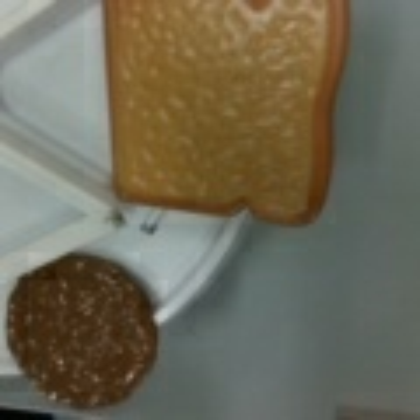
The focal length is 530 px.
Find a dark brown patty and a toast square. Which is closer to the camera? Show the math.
Dark brown patty: pixel (82, 327), depth ≈ 23.8 cm
Toast square: pixel (222, 106), depth ≈ 18.1 cm
Comparison: 18.1 < 23.8
Answer: toast square
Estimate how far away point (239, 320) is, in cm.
33.6
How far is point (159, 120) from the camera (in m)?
0.190
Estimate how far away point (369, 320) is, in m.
0.323
